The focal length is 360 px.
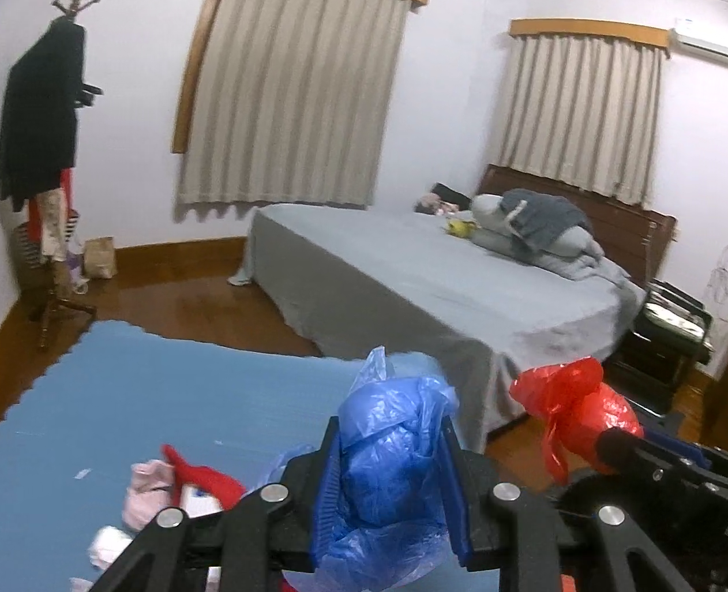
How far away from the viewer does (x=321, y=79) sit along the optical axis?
2.17 meters

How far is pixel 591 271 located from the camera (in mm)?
1656

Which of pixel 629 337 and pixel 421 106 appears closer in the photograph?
pixel 629 337

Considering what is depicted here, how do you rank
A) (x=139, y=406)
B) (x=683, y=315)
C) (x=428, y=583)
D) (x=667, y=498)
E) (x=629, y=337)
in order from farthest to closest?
(x=629, y=337) → (x=683, y=315) → (x=139, y=406) → (x=428, y=583) → (x=667, y=498)

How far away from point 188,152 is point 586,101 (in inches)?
109.77

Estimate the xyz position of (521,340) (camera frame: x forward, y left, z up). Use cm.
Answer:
(86.4, -41.4, -11.2)

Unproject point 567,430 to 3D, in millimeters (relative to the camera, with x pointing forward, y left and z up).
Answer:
(144, -101, -64)

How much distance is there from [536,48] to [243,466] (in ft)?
10.99

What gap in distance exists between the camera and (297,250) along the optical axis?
1535 mm

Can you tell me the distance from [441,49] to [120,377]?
10.924 feet

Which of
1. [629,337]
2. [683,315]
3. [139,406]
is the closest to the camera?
[139,406]

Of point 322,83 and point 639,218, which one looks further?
point 322,83

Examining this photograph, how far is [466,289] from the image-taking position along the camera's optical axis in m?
1.05

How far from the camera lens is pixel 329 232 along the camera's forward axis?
1499 millimetres

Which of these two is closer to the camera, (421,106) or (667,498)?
(667,498)

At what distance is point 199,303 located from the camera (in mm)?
1725

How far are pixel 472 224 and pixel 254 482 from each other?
2.05m

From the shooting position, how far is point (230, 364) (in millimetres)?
454

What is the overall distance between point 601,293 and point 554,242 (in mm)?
348

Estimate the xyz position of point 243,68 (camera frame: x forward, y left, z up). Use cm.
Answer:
(184.8, 79.3, 148.2)

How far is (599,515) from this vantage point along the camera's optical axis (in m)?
0.05

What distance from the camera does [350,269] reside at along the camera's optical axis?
1.21 m

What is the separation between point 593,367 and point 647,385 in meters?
2.00
